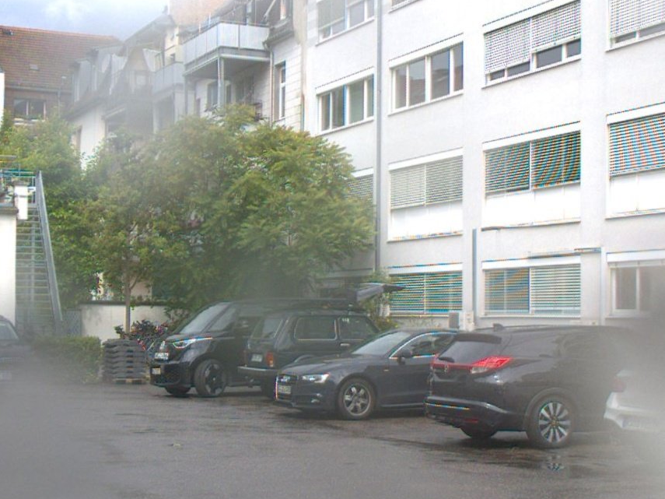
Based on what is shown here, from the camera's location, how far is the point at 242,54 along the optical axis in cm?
4660

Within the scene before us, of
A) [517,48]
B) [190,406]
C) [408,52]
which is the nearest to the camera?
[190,406]

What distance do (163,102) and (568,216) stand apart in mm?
28914

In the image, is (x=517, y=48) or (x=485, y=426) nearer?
(x=485, y=426)

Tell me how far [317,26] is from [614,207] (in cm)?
1738

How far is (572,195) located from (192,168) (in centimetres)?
1173

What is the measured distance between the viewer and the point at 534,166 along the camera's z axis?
3267cm

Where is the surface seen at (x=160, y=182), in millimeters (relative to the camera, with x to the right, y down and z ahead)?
(-5126, -1896, 37221)

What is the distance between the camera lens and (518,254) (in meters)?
33.0

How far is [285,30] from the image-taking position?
45.3m

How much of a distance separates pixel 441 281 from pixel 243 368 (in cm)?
1360

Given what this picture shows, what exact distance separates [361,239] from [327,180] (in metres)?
3.16

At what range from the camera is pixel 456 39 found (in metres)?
35.9

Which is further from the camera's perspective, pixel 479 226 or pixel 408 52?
pixel 408 52

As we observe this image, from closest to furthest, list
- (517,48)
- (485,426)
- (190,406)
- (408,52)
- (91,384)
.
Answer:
1. (485,426)
2. (190,406)
3. (91,384)
4. (517,48)
5. (408,52)

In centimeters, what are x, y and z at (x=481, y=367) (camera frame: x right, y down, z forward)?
(181, 136, 1539)

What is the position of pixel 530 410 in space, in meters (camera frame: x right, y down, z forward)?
(2.37, 1.85, 15.28)

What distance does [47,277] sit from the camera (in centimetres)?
3986

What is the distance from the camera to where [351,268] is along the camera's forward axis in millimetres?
41412

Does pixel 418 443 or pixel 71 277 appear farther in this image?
pixel 71 277

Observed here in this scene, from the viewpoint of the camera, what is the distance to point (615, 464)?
13.6 meters

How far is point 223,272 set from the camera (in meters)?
39.1

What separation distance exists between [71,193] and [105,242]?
216 inches
